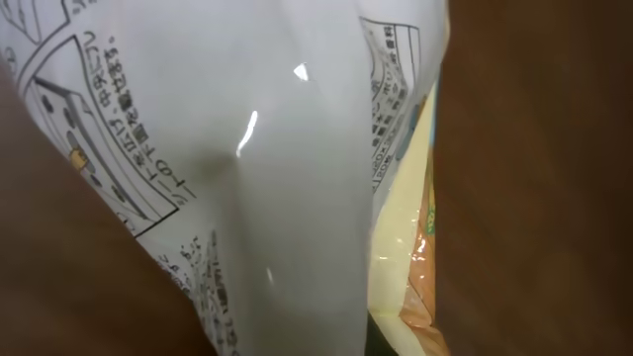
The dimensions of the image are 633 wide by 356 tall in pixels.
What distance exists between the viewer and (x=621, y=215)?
242 mm

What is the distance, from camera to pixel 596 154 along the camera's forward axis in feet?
0.765

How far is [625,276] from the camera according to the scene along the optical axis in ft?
0.784

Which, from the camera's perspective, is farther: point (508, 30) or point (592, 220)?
point (592, 220)

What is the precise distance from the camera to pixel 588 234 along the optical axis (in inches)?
8.78

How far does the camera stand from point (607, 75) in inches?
9.68

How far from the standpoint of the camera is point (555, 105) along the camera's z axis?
0.215m

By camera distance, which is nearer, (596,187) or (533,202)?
(533,202)

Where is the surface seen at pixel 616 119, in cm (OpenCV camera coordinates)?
(23.6, -4.5, 24.7)

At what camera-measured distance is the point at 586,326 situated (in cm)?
21.5

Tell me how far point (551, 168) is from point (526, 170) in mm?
26

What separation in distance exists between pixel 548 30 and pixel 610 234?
15.6cm

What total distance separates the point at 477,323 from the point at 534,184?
9.5cm

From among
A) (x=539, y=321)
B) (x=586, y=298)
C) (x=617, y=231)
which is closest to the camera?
(x=539, y=321)

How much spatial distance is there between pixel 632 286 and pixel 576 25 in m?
0.199

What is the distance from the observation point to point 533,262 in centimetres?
19.6

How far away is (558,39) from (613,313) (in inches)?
7.89

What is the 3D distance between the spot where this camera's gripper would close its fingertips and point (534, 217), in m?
0.174

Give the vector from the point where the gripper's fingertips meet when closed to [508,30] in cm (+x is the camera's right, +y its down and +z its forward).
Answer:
(12.3, -12.7, 10.4)

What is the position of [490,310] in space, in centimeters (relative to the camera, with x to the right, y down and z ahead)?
(9.9, 7.4, 17.7)

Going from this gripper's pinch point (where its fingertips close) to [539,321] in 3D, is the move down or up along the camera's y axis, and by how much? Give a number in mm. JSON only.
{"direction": "down", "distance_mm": 54}

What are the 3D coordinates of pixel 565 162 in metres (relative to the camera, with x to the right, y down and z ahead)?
(0.171, -0.010, 0.216)

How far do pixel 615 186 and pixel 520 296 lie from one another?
13.5cm

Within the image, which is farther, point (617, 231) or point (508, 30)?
point (617, 231)

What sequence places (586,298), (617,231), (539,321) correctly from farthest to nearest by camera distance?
(617,231), (586,298), (539,321)

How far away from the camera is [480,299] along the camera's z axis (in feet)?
0.573
